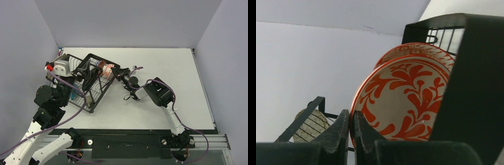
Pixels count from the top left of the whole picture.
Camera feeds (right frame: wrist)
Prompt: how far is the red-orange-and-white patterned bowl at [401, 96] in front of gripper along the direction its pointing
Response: 1.9 cm from the fingertips.

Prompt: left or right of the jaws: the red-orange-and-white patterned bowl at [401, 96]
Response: Going by the photo, right.

